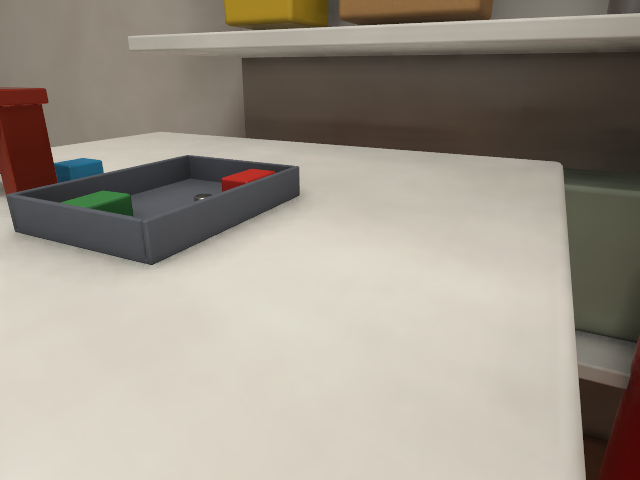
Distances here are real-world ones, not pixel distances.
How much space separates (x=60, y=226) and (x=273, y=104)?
0.971m

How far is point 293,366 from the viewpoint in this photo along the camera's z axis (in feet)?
0.689

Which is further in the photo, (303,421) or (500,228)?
(500,228)

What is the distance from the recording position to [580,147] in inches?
37.51

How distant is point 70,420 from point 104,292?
0.116m

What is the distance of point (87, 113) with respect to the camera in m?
1.675

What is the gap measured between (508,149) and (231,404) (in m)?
0.991

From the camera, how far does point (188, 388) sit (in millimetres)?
195

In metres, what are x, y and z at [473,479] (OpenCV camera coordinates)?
(0.052, 0.081, 0.152)

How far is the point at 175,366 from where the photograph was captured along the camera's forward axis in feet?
0.688

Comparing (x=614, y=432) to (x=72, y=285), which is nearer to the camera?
(x=72, y=285)

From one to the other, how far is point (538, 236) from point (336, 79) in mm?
879

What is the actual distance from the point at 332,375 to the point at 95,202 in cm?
26.8

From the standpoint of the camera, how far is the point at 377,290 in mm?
284

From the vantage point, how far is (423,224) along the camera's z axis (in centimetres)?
40.9

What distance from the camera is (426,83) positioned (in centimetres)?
105.1

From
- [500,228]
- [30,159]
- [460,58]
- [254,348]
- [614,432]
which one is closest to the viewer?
[254,348]

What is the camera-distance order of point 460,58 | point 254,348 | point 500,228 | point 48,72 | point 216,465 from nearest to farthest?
point 216,465, point 254,348, point 500,228, point 460,58, point 48,72

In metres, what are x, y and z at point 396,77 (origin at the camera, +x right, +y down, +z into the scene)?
(0.184, -0.391, 1.077)

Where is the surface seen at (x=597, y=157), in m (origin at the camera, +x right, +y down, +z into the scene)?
(0.586, -0.174, 0.945)

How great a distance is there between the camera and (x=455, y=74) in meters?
1.017

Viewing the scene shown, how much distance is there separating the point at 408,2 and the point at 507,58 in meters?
0.325

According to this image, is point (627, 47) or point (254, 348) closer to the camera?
point (254, 348)
